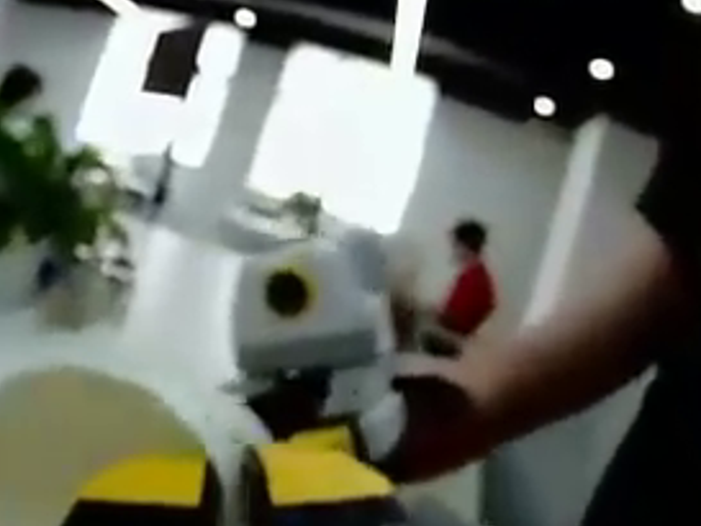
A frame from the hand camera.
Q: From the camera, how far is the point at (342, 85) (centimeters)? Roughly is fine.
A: 531 centimeters
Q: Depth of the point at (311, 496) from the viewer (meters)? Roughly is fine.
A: 0.09 meters
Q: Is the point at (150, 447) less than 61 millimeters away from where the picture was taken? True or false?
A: false
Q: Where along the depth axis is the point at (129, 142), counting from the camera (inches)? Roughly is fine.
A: 195 inches
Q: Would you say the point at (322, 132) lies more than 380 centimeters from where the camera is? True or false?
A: true
